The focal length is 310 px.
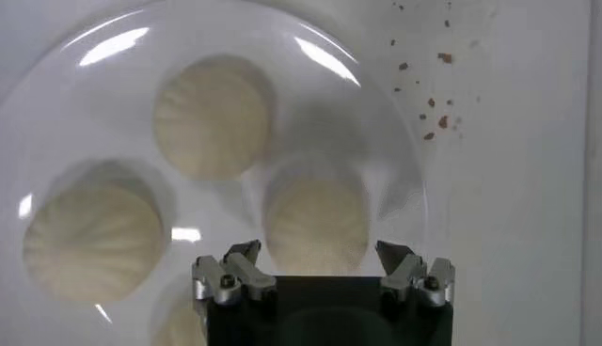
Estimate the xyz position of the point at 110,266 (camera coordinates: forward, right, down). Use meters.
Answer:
(0.218, -0.139, 0.066)

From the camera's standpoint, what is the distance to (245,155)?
0.23 metres

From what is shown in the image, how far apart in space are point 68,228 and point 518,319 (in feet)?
1.26

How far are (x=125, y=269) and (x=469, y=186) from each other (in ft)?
0.93

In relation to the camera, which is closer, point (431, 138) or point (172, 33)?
point (172, 33)

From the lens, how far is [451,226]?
0.27m

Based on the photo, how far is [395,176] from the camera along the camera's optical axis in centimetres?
25.0

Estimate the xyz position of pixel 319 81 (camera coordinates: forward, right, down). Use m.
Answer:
(0.234, 0.011, -0.071)

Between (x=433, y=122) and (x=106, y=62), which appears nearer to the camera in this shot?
(x=106, y=62)

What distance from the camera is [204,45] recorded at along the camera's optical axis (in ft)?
0.72

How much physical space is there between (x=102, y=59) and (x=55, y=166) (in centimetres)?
8.2

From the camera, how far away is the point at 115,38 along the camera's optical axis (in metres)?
0.21

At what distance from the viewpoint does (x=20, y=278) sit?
0.706 feet

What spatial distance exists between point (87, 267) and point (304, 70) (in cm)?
21.0

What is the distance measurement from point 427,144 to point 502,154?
7.3 cm

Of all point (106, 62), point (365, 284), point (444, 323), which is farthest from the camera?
point (106, 62)

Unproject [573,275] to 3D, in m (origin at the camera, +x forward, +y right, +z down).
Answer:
(0.291, 0.256, 0.097)

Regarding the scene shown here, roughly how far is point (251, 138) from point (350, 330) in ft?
0.50

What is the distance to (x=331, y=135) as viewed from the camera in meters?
0.24

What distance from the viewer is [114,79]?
0.21m

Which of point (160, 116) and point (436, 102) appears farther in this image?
point (436, 102)

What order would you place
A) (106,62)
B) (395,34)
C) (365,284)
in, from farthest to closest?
(395,34) > (106,62) > (365,284)

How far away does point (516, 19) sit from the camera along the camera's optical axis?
0.874 feet
